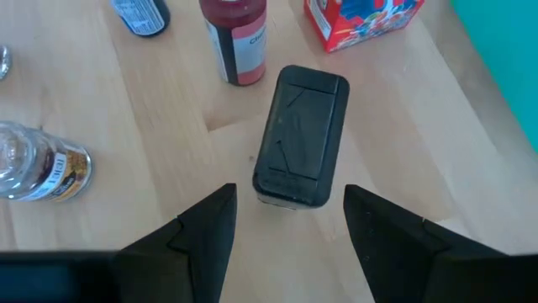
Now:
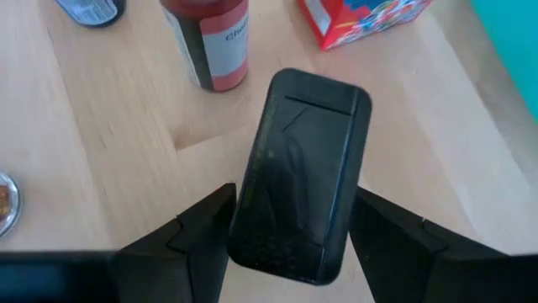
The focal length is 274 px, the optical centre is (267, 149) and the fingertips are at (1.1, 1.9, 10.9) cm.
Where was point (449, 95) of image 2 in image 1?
[435, 89]
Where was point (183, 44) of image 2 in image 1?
[218, 46]
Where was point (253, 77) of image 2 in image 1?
[269, 76]
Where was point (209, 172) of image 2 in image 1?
[234, 148]
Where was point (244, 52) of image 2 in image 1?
[262, 54]
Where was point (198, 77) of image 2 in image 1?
[227, 74]
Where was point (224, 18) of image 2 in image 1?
[250, 27]
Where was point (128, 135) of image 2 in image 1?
[171, 120]
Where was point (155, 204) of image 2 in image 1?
[193, 174]
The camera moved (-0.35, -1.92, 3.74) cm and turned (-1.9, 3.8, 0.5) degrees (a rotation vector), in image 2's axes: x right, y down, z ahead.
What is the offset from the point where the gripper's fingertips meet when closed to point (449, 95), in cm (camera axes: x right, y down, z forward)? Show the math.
In image 1: (435, 89)
Lens distortion: small
Without the rotation = (435, 89) rotated by (1.9, -3.8, -0.5) degrees = (412, 80)
Shift in x = 412 − 449 = -37 px
Pixels from centre = 412 − 267 = 145 px
Depth = (focal length × move right − pixels from centre × move ahead) ÷ shift = (274 × (-0.35) − 145 × 3.74) ÷ (-37) = (-95.9 − 542.3) ÷ (-37) = -638.2 ÷ (-37) = 17.2 cm
Right of the camera = (x − centre x) × depth ÷ focal length = (449 − 267) × 17.2 ÷ 274 = 11.4 cm
Down from the camera = (y − centre y) × depth ÷ focal length = (95 − 149) × 17.2 ÷ 274 = -3.4 cm
Offset = (right, down, depth) − fingertips = (11.4, -3.4, 17.2) − (1.1, 1.9, 10.9) = (10.3, -5.3, 6.3) cm
Between the fingers? no
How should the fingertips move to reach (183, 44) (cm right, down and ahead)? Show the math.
In image 1: (218, 46)
Lens distortion: small
Without the rotation = (218, 46) rotated by (1.9, -3.8, -0.5) degrees = (197, 34)
Shift in x = 197 − 183 = 14 px
Pixels from centre = 197 − 267 = -70 px
Depth = (focal length × move right − pixels from centre × move ahead) ÷ shift = (274 × (-0.35) − (-70) × 3.74) ÷ 14 = (-95.9 − (-261.8)) ÷ 14 = 165.9 ÷ 14 = 11.8 cm
Right of the camera = (x − centre x) × depth ÷ focal length = (183 − 267) × 11.8 ÷ 274 = -3.6 cm
Down from the camera = (y − centre y) × depth ÷ focal length = (44 − 149) × 11.8 ÷ 274 = -4.5 cm
Offset = (right, down, depth) − fingertips = (-3.6, -4.5, 11.8) − (1.1, 1.9, 10.9) = (-4.7, -6.4, 0.9) cm
Between the fingers? no
